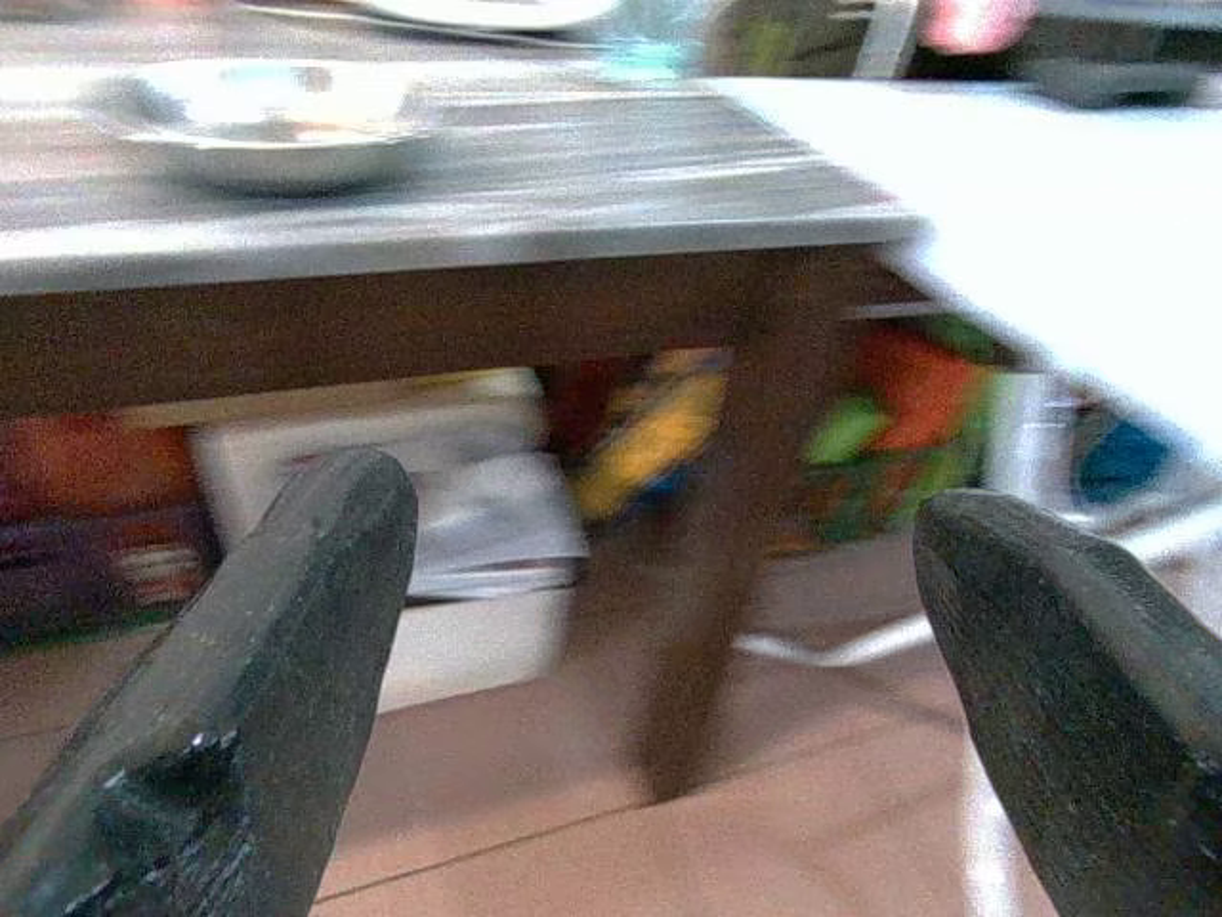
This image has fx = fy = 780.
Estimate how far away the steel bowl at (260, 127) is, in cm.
35.7
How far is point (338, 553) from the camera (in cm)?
7.5
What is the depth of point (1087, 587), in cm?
7.3
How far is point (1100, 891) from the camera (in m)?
0.07
